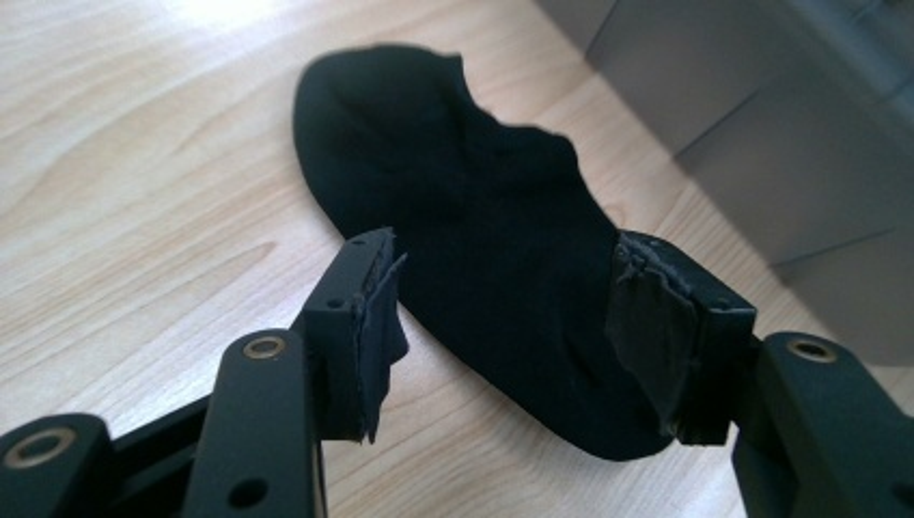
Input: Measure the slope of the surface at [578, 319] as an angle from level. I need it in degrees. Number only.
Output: 13
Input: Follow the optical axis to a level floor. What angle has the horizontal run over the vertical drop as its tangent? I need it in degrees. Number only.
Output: 20
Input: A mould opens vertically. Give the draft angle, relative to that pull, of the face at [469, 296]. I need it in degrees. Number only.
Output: 80
